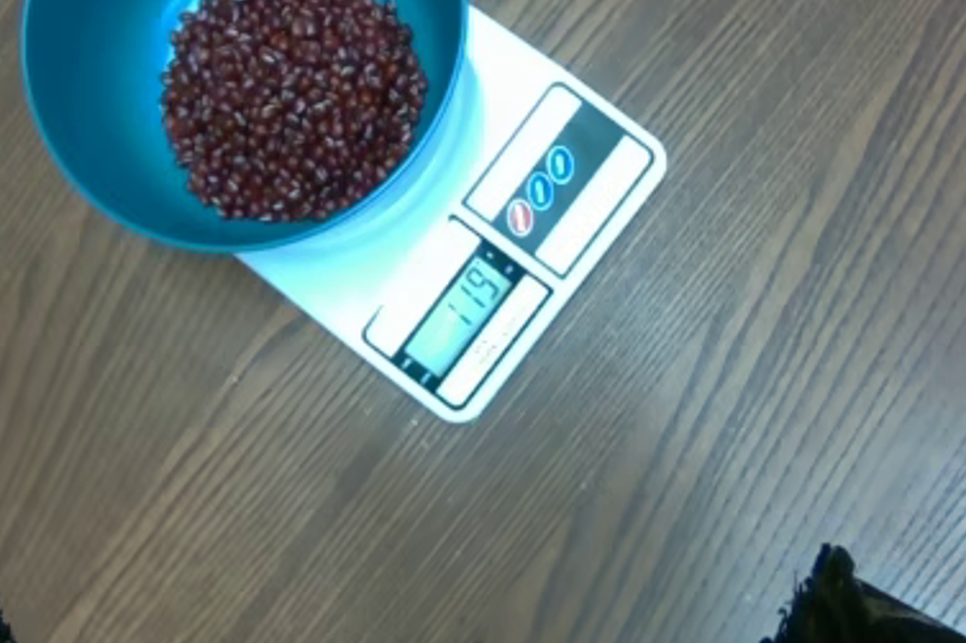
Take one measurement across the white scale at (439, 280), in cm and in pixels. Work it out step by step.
Real span ≈ 15.1 cm
Opposite edges: (352, 346), (568, 73)
Span in the image = sqrt((568 - 352)^2 + (346 - 73)^2) = 348 px
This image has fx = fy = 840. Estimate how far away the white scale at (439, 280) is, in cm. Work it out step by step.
Depth = focal length * real span / span in the image = 840 * 15.1 / 348 = 36.4 cm
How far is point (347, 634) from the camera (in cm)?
37.8
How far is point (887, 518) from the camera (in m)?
0.348
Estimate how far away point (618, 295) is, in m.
0.370
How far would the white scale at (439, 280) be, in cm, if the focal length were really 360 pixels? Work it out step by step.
Depth = focal length * real span / span in the image = 360 * 15.1 / 348 = 15.6 cm
